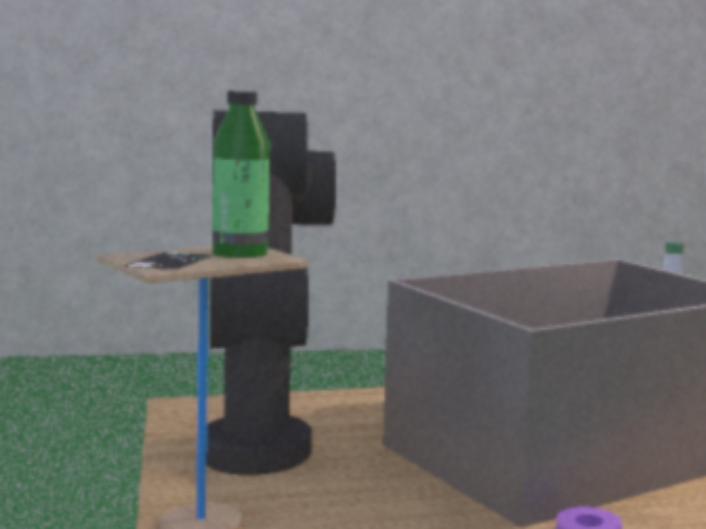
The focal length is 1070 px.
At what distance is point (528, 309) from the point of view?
1495mm

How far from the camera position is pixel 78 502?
9.326 ft

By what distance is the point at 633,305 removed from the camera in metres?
1.540

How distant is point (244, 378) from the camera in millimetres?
1332

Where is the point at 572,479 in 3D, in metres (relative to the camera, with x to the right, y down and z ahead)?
(0.246, 0.243, 1.191)

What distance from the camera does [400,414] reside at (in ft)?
4.524

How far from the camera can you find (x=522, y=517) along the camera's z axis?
1.164m

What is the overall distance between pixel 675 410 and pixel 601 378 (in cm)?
13.5

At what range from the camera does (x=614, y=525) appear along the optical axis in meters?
1.122

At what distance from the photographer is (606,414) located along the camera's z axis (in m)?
1.200

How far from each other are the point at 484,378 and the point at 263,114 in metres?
0.436

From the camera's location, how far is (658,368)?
123.0 centimetres

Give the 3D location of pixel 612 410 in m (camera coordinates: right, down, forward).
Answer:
(0.296, 0.169, 1.204)

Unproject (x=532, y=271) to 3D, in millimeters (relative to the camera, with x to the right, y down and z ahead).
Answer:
(251, 12, 1487)
